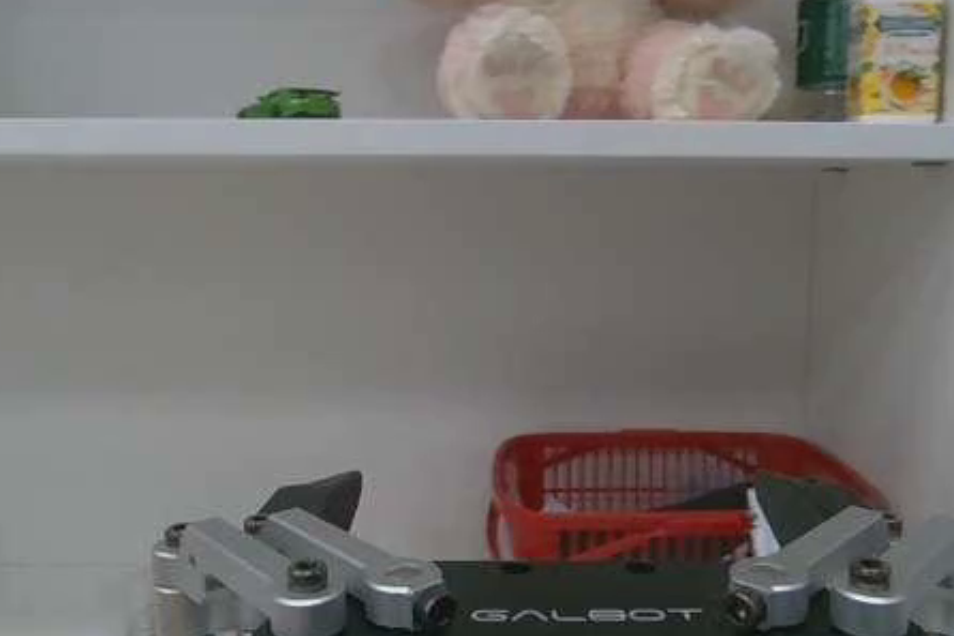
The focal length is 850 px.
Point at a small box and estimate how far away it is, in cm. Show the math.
Pixel: (895, 20)
Endpoints: (852, 51), (941, 55)
Apparent size = √((941 − 852)² + (55 − 51)²) = 89 px
Actual size ≈ 4.8 cm
Depth = focal length × actual size ÷ apparent size = 850 × 4.8 ÷ 89 = 45.8 cm
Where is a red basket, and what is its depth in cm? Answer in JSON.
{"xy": [602, 485], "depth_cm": 68.9}
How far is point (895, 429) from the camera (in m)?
0.537
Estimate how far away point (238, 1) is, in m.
0.651
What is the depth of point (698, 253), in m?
0.680
